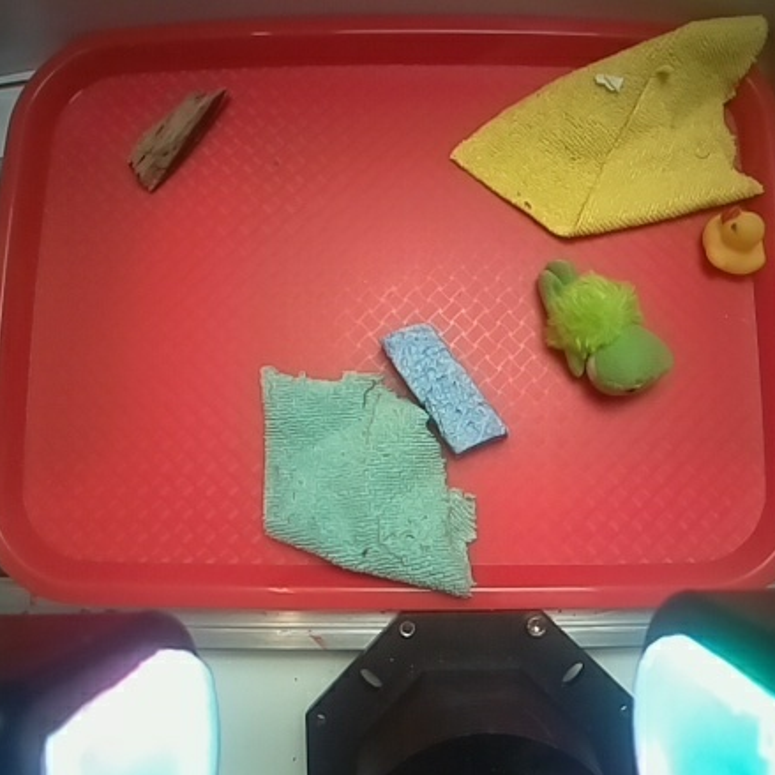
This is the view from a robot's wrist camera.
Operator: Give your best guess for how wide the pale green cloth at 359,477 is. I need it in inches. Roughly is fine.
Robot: Probably around 4 in.
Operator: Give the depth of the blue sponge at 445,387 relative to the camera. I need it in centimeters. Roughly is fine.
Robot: Maybe 30 cm.
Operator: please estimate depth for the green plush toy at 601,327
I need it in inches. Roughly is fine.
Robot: Depth: 11 in.
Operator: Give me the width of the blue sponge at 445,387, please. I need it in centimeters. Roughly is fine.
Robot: 3 cm
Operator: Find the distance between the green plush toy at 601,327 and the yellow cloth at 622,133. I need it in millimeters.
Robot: They're about 121 mm apart.
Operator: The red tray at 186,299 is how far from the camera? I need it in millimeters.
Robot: Around 318 mm.
